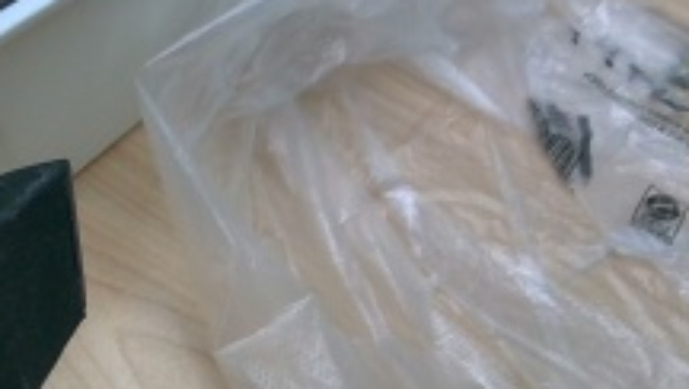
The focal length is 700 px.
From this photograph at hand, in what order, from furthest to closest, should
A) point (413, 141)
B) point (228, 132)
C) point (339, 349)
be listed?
point (413, 141)
point (228, 132)
point (339, 349)

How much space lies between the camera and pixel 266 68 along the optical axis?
0.656ft

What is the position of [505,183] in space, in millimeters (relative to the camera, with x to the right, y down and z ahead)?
(54, -4, 234)

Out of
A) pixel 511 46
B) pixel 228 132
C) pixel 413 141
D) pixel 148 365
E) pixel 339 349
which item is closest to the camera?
pixel 339 349

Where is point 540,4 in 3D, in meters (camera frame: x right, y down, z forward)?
(0.076, -0.073, 0.264)

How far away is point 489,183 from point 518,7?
0.241 ft

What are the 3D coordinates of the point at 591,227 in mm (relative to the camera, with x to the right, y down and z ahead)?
(81, 11, 229)

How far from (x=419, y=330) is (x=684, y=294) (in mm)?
88

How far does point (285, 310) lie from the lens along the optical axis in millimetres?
151

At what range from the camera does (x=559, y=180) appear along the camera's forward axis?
238 mm

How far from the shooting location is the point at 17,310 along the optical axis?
7.6 cm

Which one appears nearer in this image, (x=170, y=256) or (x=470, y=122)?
(x=170, y=256)

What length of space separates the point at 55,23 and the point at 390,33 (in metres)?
0.115

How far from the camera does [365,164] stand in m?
0.228

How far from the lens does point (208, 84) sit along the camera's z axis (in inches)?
7.15

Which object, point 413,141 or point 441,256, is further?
point 413,141

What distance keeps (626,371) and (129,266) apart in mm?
146

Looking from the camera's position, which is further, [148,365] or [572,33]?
[572,33]

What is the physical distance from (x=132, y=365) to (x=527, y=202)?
5.20 inches

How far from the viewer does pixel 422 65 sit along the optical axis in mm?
255

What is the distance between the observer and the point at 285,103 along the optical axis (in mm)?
221

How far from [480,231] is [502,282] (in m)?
0.018

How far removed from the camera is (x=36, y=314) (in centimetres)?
8.0
